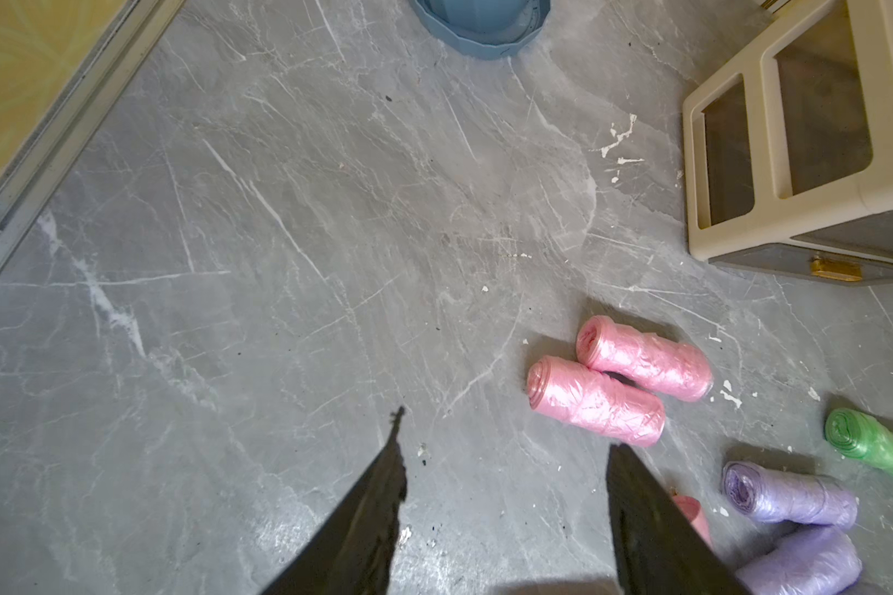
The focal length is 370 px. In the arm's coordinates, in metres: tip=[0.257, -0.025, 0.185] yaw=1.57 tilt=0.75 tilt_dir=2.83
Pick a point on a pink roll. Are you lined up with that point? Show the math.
Pink roll: at (576, 395)
Where the gripper would land if it went straight down: (432, 394)
Offset right in the picture ≈ 0.095 m
Offset up in the picture ≈ -0.001 m
Picture right, in the arm's axes = (cos(yaw), sin(yaw)) = (cos(1.57), sin(1.57)) = (0.001, 1.000)
Picture up, in the arm's axes = (-sin(yaw), cos(yaw)) = (-1.000, 0.001)
Move = offset right * picture right + offset up * picture up = 0.095 * (0.001, 1.000) + (-0.001) * (-1.000, 0.001) = (0.001, 0.095) m
Goal = tip + move = (0.257, -0.025) + (0.001, 0.095) = (0.258, 0.070) m
Length of the move = sqrt(0.001^2 + 0.095^2) = 0.095 m
Lined up (within 0.02 m)? 0.095 >= 0.02, so no
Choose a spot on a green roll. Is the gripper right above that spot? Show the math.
Green roll: at (857, 434)
Where the gripper would land if it went straight down: (432, 394)
Offset right in the picture ≈ 0.363 m
Offset up in the picture ≈ -0.040 m
Picture right, in the arm's axes = (cos(yaw), sin(yaw)) = (cos(1.57), sin(1.57)) = (0.001, 1.000)
Picture up, in the arm's axes = (-sin(yaw), cos(yaw)) = (-1.000, 0.001)
Move = offset right * picture right + offset up * picture up = 0.363 * (0.001, 1.000) + (-0.040) * (-1.000, 0.001) = (0.040, 0.363) m
Goal = tip + move = (0.257, -0.025) + (0.040, 0.363) = (0.297, 0.338) m
Length of the move = sqrt(0.040^2 + 0.363^2) = 0.365 m
Lined up (within 0.02 m)? 0.365 >= 0.02, so no
